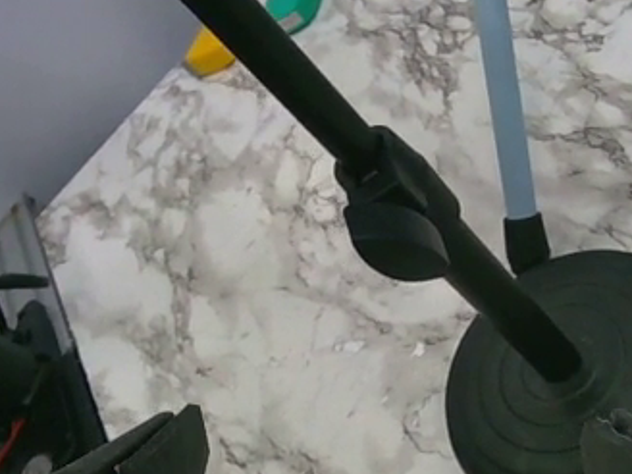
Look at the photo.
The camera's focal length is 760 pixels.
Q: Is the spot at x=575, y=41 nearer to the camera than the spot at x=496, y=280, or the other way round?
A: spot at x=496, y=280
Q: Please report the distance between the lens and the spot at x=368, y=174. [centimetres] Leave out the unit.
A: 19.0
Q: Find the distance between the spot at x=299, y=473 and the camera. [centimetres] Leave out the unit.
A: 35.3
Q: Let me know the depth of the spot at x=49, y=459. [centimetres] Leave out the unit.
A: 48.7
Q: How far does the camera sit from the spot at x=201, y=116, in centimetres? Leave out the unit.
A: 64.5
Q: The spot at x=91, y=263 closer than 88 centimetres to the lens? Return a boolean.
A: true
